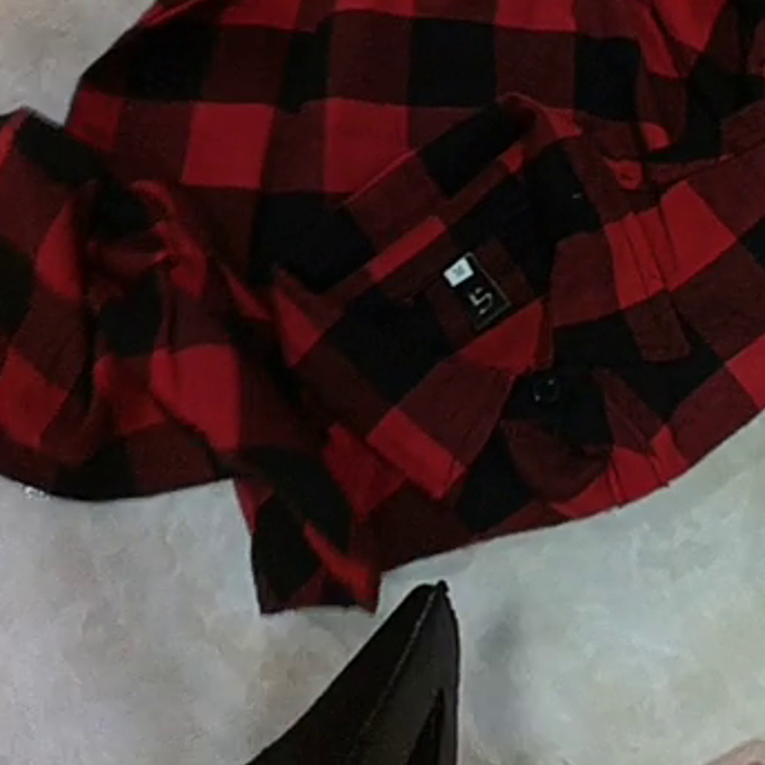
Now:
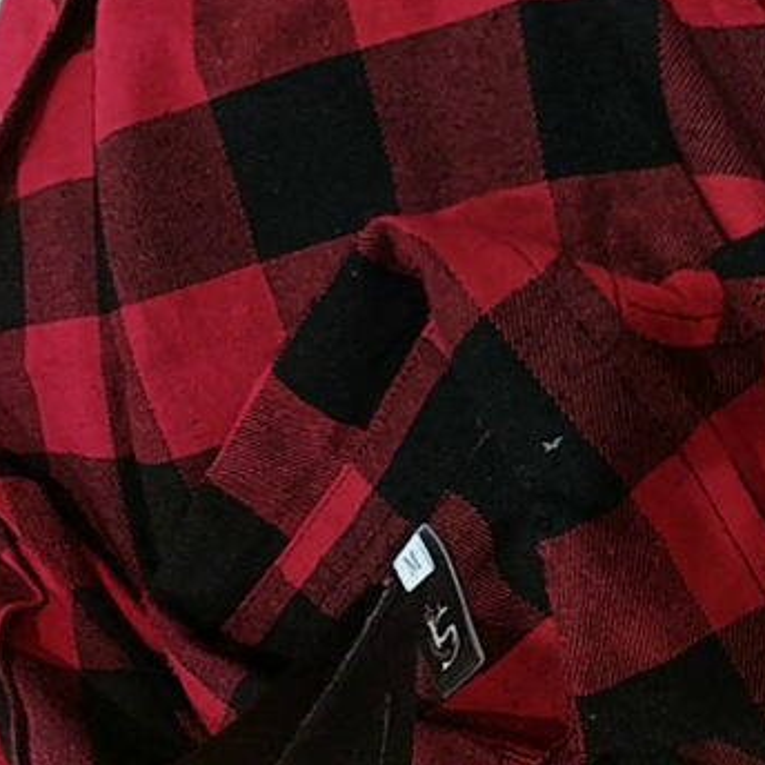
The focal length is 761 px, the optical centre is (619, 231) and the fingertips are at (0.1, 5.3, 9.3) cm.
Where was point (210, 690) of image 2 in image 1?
[311, 320]
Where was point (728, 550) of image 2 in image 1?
[634, 268]
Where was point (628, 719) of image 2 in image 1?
[576, 343]
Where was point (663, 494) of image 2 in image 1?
[614, 235]
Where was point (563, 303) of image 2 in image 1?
[586, 149]
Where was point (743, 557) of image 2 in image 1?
[641, 272]
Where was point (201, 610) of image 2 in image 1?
[306, 284]
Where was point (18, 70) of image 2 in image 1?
out of view
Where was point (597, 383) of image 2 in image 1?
[596, 181]
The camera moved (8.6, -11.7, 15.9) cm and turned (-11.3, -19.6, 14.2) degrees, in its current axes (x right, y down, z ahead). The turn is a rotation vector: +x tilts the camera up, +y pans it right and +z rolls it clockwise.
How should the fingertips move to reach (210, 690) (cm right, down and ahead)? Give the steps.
Match in image 1: (311, 320)
Lens distortion: too large to triangulate
Depth by eye ≈ 14.3 cm
Right of the camera ≈ -10.0 cm
Down from the camera ≈ 11.2 cm
Offset = (right, down, depth) − fingertips = (-10.0, 11.2, 14.3) − (0.1, 5.3, 9.3) = (-10.1, 5.9, 5.0) cm
If I closed now, would that point be between the fingertips? no
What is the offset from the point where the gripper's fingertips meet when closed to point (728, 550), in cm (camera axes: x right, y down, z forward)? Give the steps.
Match in image 1: (634, 268)
Lens distortion: noticeable, but triangulation still works here
With the camera's turn undone = (634, 268) rotated by (11.3, 19.6, -14.2) degrees = (897, 75)
Parallax in y = 75 − 550 = -475 px
Pixels from centre = 75 − 231 = -156 px
Depth = (focal length × move down − pixels from centre × move ahead) ÷ parallax = (761 × (-11.7) − (-156) × 15.9) ÷ (-475) = (-8903.7 − (-2480.4)) ÷ (-475) = -6423.3 ÷ (-475) = 13.5 cm
Right of the camera ≈ 2.1 cm
Down from the camera ≈ 6.1 cm
Offset = (right, down, depth) − fingertips = (2.1, 6.1, 13.5) − (0.1, 5.3, 9.3) = (2.0, 0.8, 4.2) cm
If I closed now, would that point be between the fingertips? no
